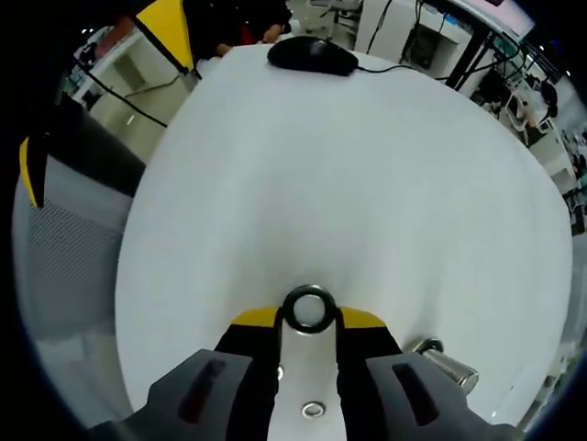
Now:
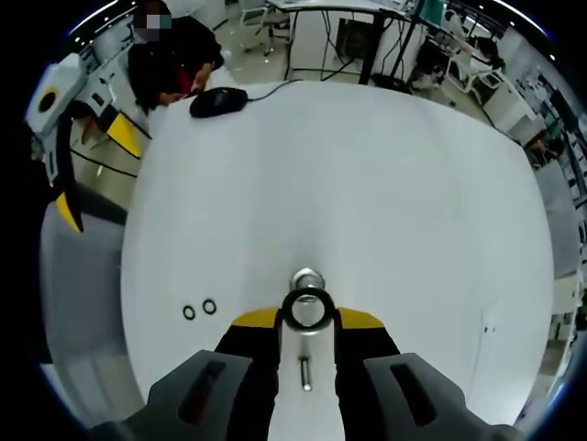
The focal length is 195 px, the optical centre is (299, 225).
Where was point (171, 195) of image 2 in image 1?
[220, 163]
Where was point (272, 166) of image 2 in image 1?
[398, 168]
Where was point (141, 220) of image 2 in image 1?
[159, 192]
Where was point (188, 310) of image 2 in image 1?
hidden
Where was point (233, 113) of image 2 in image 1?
[334, 76]
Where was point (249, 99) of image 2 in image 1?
[359, 67]
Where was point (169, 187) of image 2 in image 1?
[217, 149]
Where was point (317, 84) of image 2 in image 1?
[432, 83]
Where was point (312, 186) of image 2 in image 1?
[443, 215]
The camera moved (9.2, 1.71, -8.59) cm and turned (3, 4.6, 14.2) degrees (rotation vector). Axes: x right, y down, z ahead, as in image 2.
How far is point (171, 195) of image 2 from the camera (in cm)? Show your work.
Match in image 1: (220, 163)
Lens distortion: too large to triangulate
Estimated depth: about 22.8 cm
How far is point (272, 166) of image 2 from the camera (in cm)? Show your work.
Match in image 1: (398, 168)
Lens distortion: too large to triangulate
Estimated depth: about 23.8 cm
